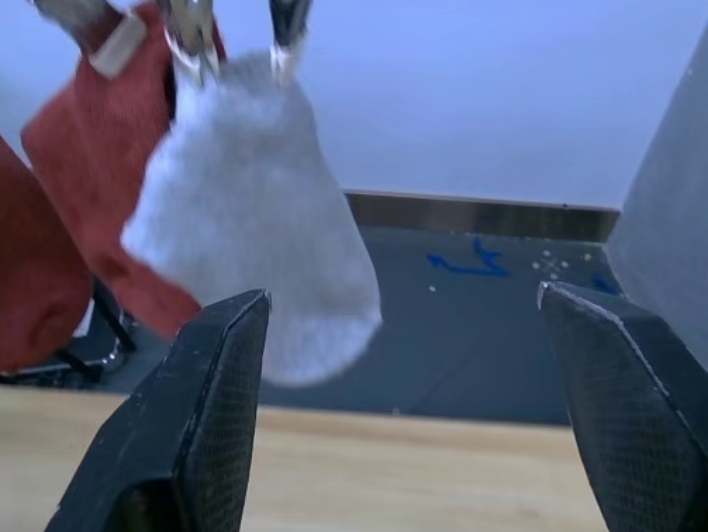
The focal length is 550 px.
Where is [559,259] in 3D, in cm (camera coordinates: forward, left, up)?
(116.5, -43.6, 1.2)

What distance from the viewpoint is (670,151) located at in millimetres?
947

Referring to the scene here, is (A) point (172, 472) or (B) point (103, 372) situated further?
(B) point (103, 372)

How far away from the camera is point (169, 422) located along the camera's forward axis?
63 mm

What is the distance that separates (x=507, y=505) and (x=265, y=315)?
235mm

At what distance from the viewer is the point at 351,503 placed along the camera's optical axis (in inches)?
11.30

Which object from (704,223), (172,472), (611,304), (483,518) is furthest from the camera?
(704,223)

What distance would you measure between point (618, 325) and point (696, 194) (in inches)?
38.22

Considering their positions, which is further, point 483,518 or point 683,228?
point 683,228

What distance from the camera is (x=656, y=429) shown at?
0.218 feet

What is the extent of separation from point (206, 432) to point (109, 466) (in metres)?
0.011

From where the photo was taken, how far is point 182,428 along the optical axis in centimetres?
6.2

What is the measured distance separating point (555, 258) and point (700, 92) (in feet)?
1.388

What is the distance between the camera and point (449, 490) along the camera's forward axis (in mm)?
290

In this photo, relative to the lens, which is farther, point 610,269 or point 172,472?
point 610,269

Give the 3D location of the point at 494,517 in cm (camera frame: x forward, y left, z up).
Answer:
(28.1, -7.1, -12.7)

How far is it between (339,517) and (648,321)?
24.4 centimetres

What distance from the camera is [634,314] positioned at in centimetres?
7.9

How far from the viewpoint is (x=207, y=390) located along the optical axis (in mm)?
67

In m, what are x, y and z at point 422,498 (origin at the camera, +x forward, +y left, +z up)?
(0.288, -0.035, -0.121)

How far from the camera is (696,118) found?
878 mm

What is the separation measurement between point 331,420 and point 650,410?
0.257 metres

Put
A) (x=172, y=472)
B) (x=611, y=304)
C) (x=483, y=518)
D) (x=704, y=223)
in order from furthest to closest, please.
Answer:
(x=704, y=223), (x=483, y=518), (x=611, y=304), (x=172, y=472)
